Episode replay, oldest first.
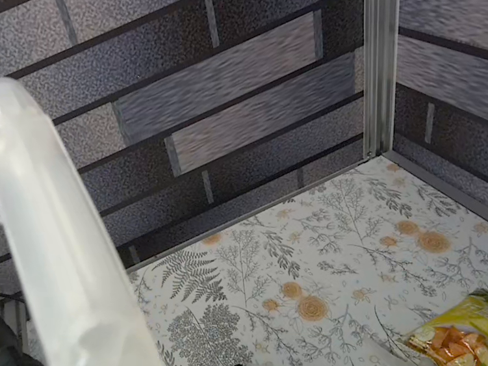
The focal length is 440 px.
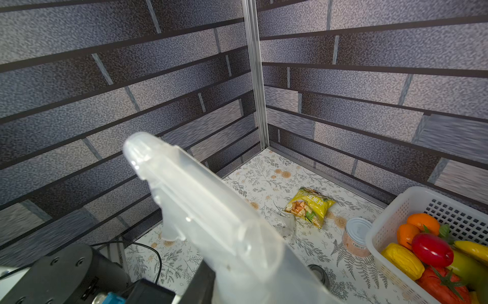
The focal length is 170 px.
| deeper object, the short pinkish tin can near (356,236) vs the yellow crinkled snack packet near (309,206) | The yellow crinkled snack packet |
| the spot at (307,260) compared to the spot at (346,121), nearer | The spot at (307,260) |
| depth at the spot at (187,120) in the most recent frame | 63.2 centimetres |
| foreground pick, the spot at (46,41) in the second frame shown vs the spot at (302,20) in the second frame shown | The spot at (46,41) in the second frame shown |
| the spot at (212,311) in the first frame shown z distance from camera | 67.0 centimetres |
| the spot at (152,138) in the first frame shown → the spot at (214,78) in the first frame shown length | 13.4 centimetres |
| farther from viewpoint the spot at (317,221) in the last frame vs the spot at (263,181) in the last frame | The spot at (263,181) in the last frame |
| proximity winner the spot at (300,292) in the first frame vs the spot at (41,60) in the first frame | The spot at (41,60) in the first frame |
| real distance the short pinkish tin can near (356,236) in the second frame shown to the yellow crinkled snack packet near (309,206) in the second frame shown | 14.4 centimetres |
